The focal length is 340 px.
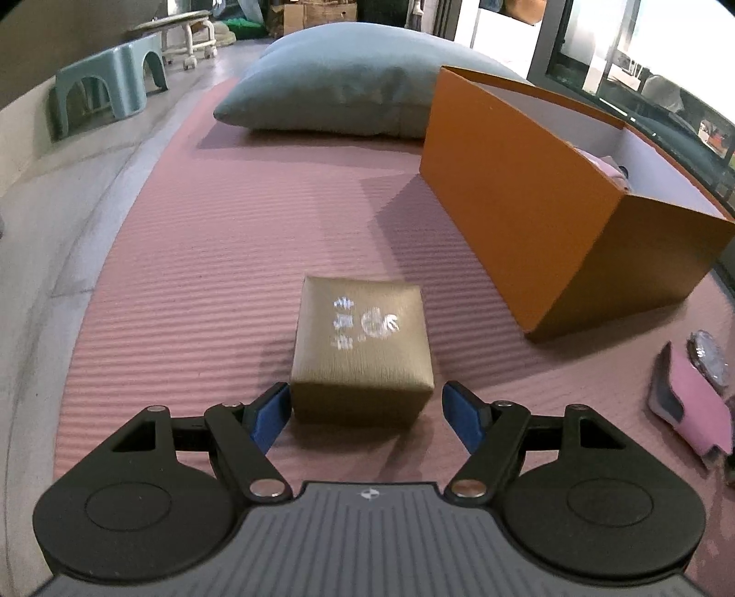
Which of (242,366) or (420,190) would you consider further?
(420,190)

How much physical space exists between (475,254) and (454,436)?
0.468 feet

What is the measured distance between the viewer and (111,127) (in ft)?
1.338

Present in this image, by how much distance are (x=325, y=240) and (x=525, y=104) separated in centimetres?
25.0

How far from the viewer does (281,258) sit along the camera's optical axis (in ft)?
0.748

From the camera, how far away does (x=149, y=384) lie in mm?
158

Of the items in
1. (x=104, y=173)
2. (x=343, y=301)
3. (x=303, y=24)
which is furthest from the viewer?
(x=303, y=24)

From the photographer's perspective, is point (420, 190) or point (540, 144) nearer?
point (540, 144)

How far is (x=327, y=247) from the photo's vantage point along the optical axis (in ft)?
0.784

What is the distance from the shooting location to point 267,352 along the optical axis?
182 mm

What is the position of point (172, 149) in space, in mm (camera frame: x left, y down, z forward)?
(243, -189, 328)

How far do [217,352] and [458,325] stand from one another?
145mm

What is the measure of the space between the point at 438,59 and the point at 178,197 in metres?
0.319

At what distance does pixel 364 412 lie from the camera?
5.71 inches

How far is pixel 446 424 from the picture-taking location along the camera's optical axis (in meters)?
0.167

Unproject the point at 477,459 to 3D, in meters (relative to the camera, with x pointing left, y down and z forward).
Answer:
(-0.024, 0.035, 0.069)

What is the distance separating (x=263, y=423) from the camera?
0.101 metres

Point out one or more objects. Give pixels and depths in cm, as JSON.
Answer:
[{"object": "orange container", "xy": [519, 202], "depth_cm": 19.1}, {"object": "gold box", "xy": [360, 349], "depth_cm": 13.5}, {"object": "pink mat", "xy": [220, 257], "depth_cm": 22.4}]
